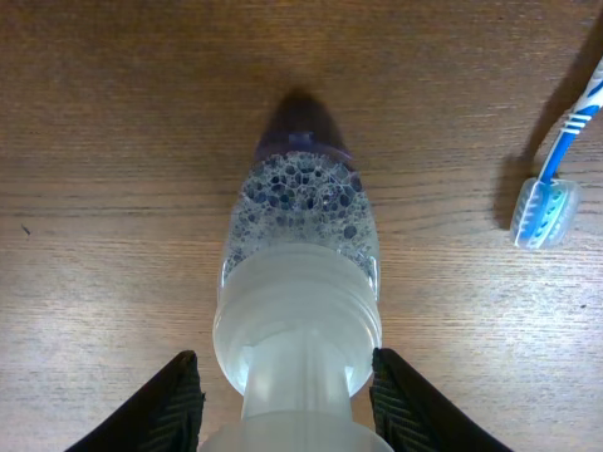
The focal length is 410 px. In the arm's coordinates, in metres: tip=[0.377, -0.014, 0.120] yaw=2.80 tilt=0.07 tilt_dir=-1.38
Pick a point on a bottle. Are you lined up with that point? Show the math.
Bottle: at (298, 320)
Where the gripper would land: (298, 196)
Error right in the image ≈ 0.002 m
Error up in the image ≈ 0.012 m, after correcting for the viewing angle (in raw pixels, the point is below the landing spot)
Image right, in the arm's axes = (cos(yaw), sin(yaw)) = (cos(2.80), sin(2.80)) = (-0.942, 0.335)
Image up, in the arm's axes = (-sin(yaw), cos(yaw)) = (-0.335, -0.942)
Move = error right × image right + error up × image up = 0.002 × (-0.942, 0.335) + 0.012 × (-0.335, -0.942) = (-0.006, -0.011) m
Target = tip + move = (0.377, -0.014) + (-0.006, -0.011) = (0.371, -0.025) m
Length of the move = √((-0.006)² + (-0.011)²) = 0.013 m
Lined up (within 0.02 m)? 0.013 < 0.02, so yes
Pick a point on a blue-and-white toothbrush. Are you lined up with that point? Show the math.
Blue-and-white toothbrush: at (547, 206)
Where the gripper would land: (298, 196)
Error right in the image ≈ 0.120 m
Error up in the image ≈ 0.003 m
Image right, in the arm's axes = (cos(yaw), sin(yaw)) = (cos(2.80), sin(2.80)) = (-0.942, 0.335)
Image up, in the arm's axes = (-sin(yaw), cos(yaw)) = (-0.335, -0.942)
Move = error right × image right + error up × image up = 0.120 × (-0.942, 0.335) + 0.003 × (-0.335, -0.942) = (-0.114, 0.037) m
Target = tip + move = (0.377, -0.014) + (-0.114, 0.037) = (0.263, 0.023) m
Length of the move = √((-0.114)² + 0.037²) = 0.120 m
Lined up (within 0.02 m)? 0.120 ≥ 0.02, so no
